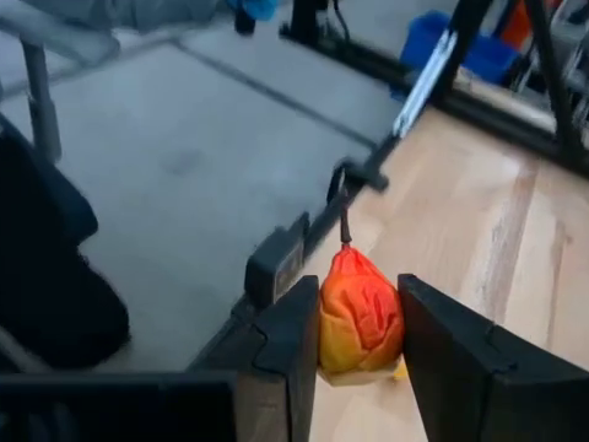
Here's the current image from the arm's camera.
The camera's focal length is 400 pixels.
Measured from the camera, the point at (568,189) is 52.5 centimeters away.
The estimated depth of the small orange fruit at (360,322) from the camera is 9.1 centimeters.
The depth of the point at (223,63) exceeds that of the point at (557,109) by 172.3 centimeters.
